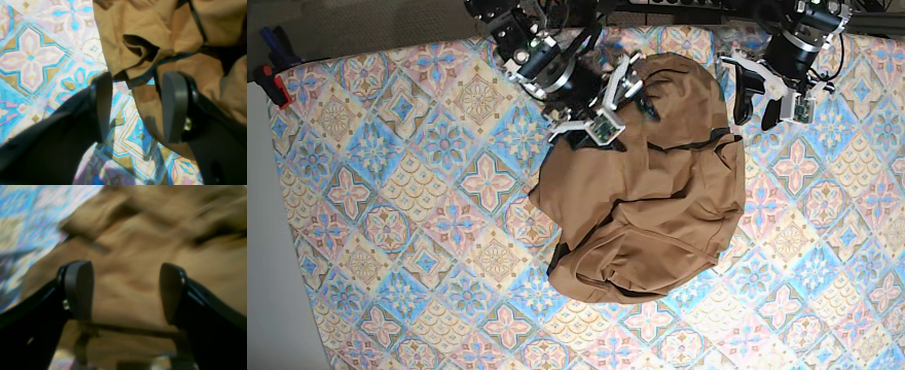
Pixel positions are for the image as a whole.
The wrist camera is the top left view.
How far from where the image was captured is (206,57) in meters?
0.225

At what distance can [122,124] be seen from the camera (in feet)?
0.696

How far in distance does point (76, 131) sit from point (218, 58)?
0.223 m

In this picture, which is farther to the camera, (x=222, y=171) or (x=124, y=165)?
(x=124, y=165)

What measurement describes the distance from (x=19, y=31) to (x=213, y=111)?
27.4 cm

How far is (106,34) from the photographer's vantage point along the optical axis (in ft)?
0.743

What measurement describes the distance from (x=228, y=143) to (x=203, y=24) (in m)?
0.196

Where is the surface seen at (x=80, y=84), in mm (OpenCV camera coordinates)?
(-55, -11, 226)

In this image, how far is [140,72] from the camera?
0.214 m

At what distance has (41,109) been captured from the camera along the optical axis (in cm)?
22.0

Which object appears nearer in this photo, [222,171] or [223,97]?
[222,171]

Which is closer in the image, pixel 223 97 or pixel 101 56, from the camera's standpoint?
pixel 223 97

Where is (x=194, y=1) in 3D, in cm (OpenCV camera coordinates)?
(9.6, -12.4, 21.6)

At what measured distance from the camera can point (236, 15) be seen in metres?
0.186

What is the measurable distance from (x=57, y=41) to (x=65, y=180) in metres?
0.211

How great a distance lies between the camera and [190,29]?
0.223 metres

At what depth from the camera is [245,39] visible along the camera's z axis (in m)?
0.196

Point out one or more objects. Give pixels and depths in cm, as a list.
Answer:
- shirt (188,36): 22.2 cm
